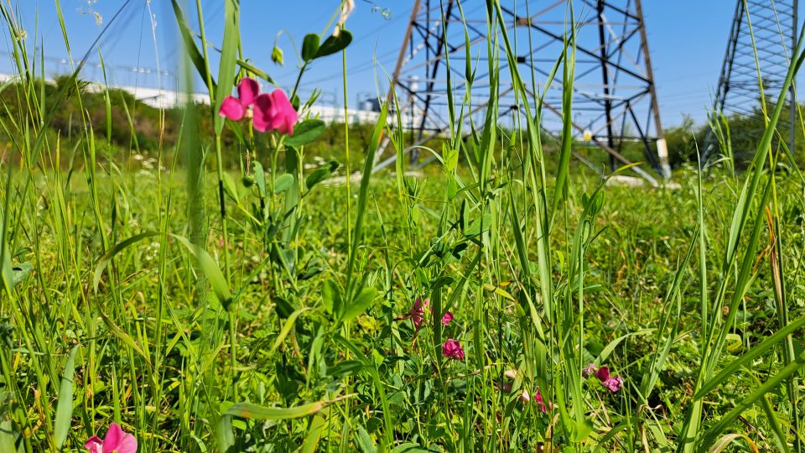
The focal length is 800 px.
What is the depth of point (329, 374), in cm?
43.9
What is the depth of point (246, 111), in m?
0.413
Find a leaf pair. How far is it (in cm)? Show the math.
Pixel: (344, 305)
Edges: (322, 299), (371, 302)
Size in pixels = √((371 - 322)² + (302 - 299)²) = 49 px
Physical size ≈ 2.6 cm
Depth = focal length × physical size / size in pixels = 800 × 2.6 / 49 = 42.4 cm
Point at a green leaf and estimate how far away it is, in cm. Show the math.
Pixel: (272, 411)
Edges: (223, 413), (324, 407)
Size in pixels = √((324 - 223)² + (413 - 407)²) = 101 px
Physical size ≈ 5.0 cm
Depth = focal length × physical size / size in pixels = 800 × 5.0 / 101 = 39.6 cm
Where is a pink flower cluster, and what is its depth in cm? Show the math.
Pixel: (260, 108)
Edges: (226, 96), (298, 120)
Size in pixels = √((298 - 226)² + (120 - 96)²) = 76 px
Physical size ≈ 3.9 cm
Depth = focal length × physical size / size in pixels = 800 × 3.9 / 76 = 41.1 cm
